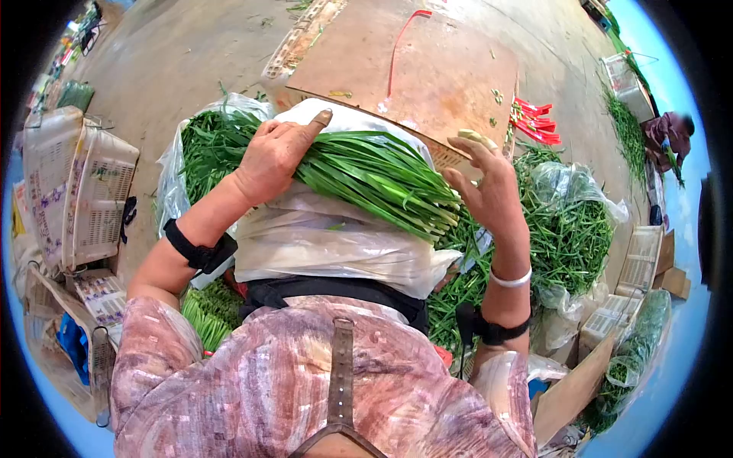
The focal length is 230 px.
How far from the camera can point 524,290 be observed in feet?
0.781

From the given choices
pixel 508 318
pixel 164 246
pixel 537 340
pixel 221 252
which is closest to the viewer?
pixel 164 246

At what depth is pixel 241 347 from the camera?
0.615ft

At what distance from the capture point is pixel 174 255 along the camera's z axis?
225 mm

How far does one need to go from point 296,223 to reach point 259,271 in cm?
10.4

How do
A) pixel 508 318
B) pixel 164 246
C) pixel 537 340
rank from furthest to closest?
1. pixel 537 340
2. pixel 508 318
3. pixel 164 246

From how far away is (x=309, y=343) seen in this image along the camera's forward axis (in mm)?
200

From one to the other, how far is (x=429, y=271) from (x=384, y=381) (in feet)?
0.806

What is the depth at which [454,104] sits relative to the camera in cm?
39.0

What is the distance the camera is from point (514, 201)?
0.698 feet

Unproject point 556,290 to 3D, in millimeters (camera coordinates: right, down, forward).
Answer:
(655, 197, 553)

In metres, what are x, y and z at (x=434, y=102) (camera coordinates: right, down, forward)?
(0.146, -0.251, 0.391)

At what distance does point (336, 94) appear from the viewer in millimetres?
386

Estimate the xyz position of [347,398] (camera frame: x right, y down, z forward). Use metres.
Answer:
(-0.010, 0.137, 0.155)

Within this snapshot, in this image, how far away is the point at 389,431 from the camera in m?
0.138

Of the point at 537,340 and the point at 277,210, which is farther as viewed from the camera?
the point at 537,340

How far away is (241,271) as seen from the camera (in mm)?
366

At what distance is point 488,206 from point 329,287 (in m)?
0.248

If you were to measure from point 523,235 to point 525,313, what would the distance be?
11.3 centimetres

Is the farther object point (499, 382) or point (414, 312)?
point (414, 312)

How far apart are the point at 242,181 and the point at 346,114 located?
188 mm

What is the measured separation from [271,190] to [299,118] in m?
0.126

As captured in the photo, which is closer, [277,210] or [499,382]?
[499,382]
